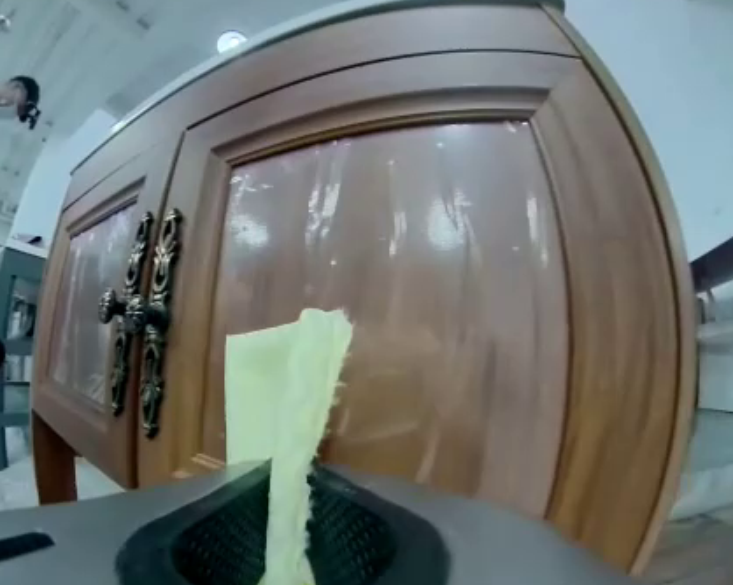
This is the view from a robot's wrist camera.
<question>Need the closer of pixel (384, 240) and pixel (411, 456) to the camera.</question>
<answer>Pixel (411, 456)</answer>
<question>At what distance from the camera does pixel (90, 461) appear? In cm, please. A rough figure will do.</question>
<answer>11 cm</answer>
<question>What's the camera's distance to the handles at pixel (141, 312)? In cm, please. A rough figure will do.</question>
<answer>11 cm</answer>
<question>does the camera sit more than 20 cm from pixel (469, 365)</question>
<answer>No</answer>
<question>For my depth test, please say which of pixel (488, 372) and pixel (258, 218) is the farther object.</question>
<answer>Pixel (258, 218)</answer>
